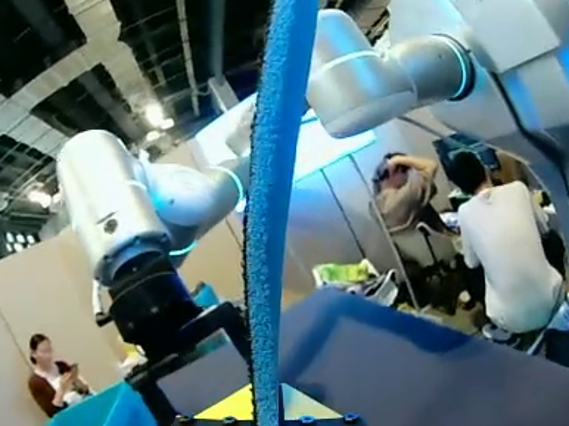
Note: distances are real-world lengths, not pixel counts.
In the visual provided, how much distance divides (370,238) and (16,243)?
6.750 m

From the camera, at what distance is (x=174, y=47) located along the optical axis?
4.539 meters

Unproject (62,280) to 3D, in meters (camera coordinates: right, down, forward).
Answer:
(-1.947, 0.514, 2.186)

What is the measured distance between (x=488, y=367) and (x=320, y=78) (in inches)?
18.26

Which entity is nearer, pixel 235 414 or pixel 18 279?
pixel 235 414

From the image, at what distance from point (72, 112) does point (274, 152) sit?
588.9cm

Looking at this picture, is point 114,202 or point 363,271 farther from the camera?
point 363,271

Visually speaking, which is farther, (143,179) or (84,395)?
(84,395)

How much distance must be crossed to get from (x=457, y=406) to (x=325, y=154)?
1.725 metres

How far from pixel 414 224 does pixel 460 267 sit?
1.576ft

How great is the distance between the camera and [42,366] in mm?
1528

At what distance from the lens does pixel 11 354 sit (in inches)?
56.73

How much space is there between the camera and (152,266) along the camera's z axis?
0.272 m

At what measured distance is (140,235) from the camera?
277 mm

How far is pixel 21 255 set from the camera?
192.4cm

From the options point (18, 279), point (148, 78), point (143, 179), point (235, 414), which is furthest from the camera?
point (148, 78)

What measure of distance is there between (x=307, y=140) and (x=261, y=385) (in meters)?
1.941

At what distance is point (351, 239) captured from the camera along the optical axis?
2.282 meters

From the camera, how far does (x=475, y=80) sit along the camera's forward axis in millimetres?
441

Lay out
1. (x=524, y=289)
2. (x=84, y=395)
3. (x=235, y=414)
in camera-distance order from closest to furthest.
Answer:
(x=235, y=414) < (x=524, y=289) < (x=84, y=395)

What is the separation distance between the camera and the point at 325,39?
368 mm

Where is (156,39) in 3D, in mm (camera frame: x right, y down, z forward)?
(-1927, -2854, 4104)

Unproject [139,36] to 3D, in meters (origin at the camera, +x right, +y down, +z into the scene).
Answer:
(-2.098, -2.790, 3.810)
